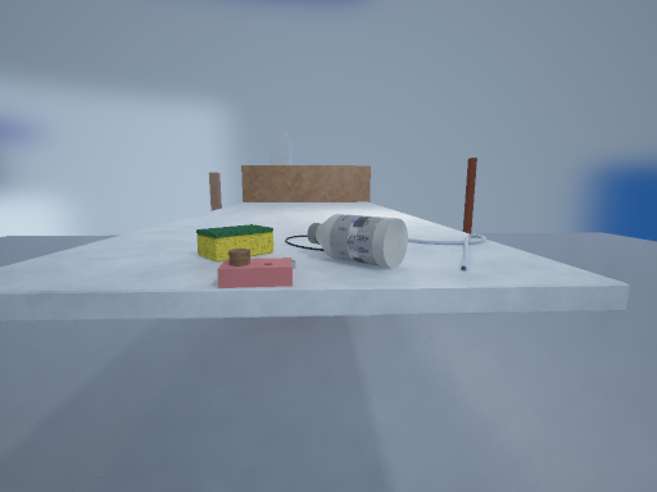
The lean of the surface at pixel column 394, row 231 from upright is 1 degree.
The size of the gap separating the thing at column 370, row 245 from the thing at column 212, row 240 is 5.2 centimetres.
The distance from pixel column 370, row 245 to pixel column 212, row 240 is 20.2 centimetres.
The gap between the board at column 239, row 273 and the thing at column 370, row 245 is 7.3 centimetres.
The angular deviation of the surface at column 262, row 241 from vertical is 1 degree.
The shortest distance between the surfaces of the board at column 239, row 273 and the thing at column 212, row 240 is 7.5 centimetres.
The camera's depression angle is 10 degrees.
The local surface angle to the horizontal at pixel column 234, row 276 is 90 degrees.
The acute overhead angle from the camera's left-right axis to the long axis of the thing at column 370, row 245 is 40 degrees.
